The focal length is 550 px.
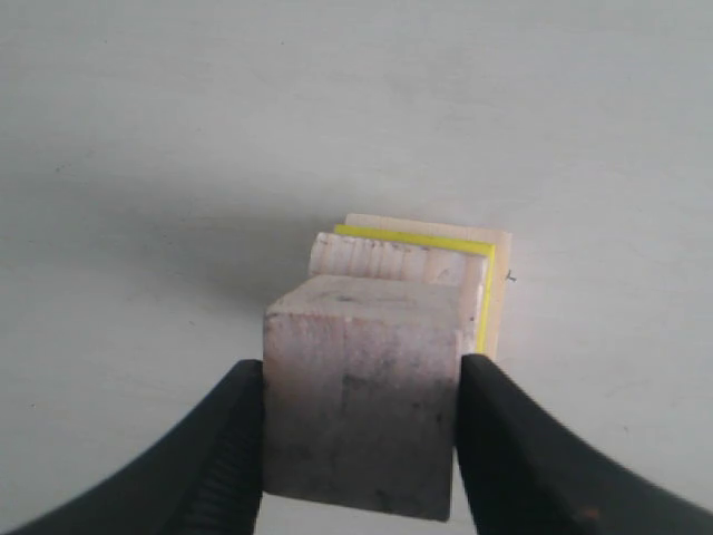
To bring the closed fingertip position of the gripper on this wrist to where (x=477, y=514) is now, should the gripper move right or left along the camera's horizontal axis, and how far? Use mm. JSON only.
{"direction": "right", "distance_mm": 22}

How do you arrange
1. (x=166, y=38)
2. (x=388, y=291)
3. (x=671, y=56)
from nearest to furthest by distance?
(x=388, y=291), (x=671, y=56), (x=166, y=38)

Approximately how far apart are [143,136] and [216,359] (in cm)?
16.5

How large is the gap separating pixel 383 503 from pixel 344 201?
0.26 meters

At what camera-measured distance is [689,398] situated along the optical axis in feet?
1.01

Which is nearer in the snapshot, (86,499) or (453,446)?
(86,499)

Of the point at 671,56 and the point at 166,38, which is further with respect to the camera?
the point at 166,38

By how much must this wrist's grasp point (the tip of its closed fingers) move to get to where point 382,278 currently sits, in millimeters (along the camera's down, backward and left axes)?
(-25, -30, -6)

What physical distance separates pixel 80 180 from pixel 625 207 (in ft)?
1.20

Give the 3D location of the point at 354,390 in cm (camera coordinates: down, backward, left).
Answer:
(2.9, -10.9, 0.0)

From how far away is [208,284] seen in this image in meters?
0.38

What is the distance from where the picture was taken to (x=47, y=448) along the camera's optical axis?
412 mm

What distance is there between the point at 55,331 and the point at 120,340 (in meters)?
0.06

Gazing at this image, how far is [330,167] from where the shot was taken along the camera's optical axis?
0.36 metres

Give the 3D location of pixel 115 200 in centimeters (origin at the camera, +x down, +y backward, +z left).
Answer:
(-3.4, -39.8, 17.3)

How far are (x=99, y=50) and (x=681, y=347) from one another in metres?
0.42

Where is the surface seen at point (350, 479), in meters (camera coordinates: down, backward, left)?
(0.047, -0.112, 0.001)

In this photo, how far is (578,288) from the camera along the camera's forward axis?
1.054 feet

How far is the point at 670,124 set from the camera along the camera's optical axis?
31.0cm

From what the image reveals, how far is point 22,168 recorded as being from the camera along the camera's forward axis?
1.368ft

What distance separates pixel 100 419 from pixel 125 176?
6.94 inches

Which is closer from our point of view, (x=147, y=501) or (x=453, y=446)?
(x=147, y=501)

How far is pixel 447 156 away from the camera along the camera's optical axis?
0.34 meters

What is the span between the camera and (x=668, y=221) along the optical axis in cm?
30.9

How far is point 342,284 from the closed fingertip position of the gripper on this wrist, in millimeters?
30

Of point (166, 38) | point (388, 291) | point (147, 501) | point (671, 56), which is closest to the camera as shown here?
point (147, 501)

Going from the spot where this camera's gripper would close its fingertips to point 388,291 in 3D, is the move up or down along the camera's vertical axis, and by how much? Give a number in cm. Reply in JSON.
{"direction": "up", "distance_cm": 2.3}
